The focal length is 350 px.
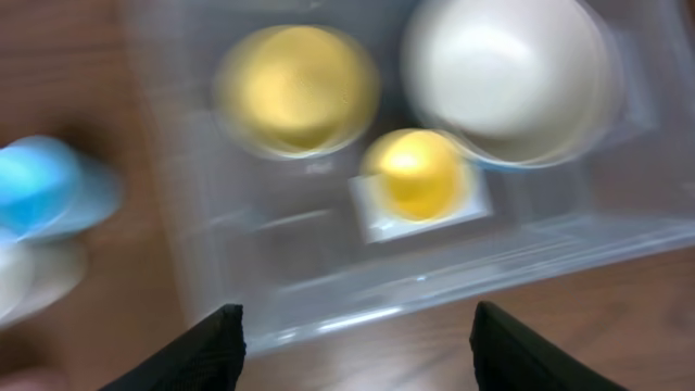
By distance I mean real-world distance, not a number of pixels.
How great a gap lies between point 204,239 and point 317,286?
12.9 cm

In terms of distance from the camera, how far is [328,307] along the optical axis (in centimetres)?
37.0

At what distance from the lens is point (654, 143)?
399 mm

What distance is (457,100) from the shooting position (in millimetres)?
358

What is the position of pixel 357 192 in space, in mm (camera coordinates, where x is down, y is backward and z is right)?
(-4, -382, 8)

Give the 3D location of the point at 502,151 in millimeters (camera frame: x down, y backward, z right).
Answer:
(-44, -344, 149)

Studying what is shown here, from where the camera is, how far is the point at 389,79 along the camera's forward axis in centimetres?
39.3

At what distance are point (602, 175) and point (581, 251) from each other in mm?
90

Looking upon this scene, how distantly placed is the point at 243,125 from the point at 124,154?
0.160 meters

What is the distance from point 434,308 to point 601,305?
0.183m

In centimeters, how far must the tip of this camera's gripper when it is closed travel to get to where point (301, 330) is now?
29.7

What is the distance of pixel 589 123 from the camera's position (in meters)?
0.304

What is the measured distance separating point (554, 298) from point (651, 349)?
0.385ft

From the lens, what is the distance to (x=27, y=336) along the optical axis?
1.172 ft

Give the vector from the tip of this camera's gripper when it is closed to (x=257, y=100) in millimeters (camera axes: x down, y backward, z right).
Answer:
(-124, -237, -86)

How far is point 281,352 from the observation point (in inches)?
14.36

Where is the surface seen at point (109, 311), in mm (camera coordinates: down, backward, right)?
(119, -363, -250)

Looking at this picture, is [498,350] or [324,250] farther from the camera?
[324,250]

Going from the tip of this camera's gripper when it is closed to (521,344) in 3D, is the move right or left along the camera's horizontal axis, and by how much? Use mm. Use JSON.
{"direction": "right", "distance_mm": 33}

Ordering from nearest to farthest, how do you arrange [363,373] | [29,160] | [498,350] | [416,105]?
1. [498,350]
2. [29,160]
3. [363,373]
4. [416,105]

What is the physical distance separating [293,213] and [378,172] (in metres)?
0.100

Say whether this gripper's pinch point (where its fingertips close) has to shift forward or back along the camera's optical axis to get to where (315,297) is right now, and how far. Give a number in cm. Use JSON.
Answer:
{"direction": "forward", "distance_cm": 27.6}

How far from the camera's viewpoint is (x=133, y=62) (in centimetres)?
38.7

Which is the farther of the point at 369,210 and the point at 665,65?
the point at 665,65

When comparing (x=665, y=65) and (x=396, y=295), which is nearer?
(x=396, y=295)

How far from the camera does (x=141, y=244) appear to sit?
1.214 ft

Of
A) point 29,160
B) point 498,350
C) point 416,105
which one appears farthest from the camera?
point 416,105
